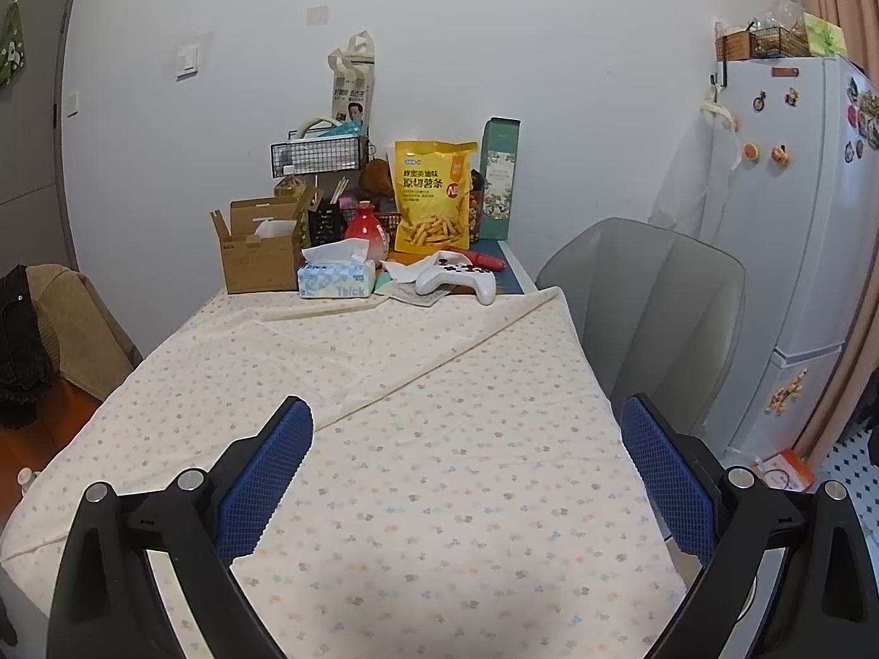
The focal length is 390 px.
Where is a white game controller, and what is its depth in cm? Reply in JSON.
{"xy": [473, 277], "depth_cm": 73.9}
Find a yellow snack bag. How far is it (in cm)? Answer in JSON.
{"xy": [431, 172], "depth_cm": 92.5}
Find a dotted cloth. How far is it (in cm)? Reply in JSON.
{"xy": [463, 528], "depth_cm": 30.1}
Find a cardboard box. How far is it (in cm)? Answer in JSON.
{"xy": [256, 266], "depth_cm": 70.1}
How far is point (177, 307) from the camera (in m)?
1.22
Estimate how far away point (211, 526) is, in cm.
5.5
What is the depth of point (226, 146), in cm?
103.0
